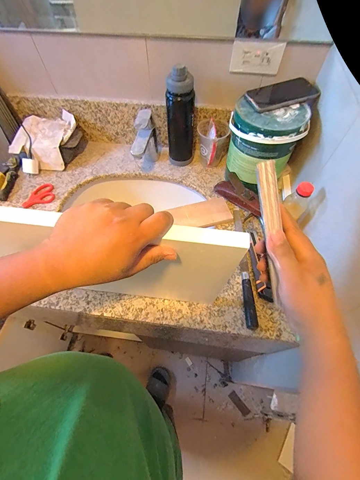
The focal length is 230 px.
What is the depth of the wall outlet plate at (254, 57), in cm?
55.6
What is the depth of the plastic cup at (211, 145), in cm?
70.4
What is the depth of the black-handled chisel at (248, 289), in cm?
53.1
